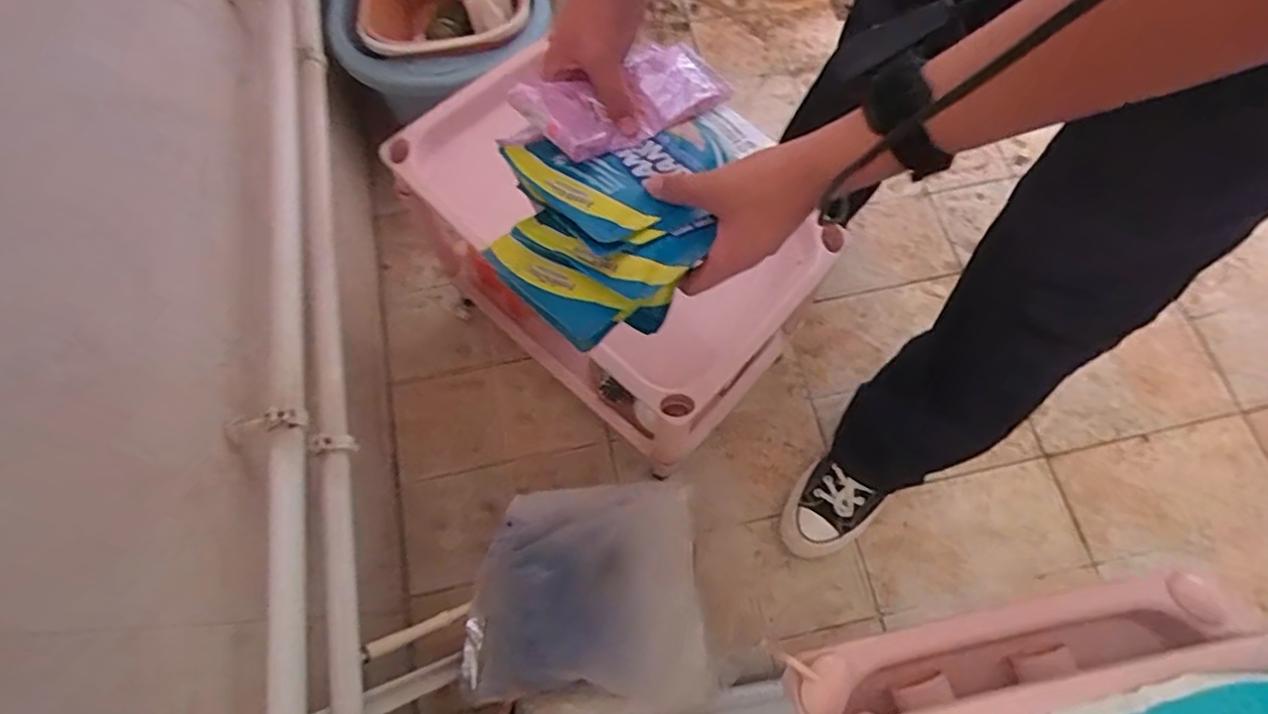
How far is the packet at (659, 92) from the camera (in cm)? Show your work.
Edges: (532, 127), (713, 71)
Physical size ≈ 14.5 cm
Apparent size = √((713 − 532)² + (127 − 71)²) = 189 px
Focal length ≈ 660 px
Distance = focal length × physical size / apparent size = 660 × 14.5 / 189 = 50.6 cm
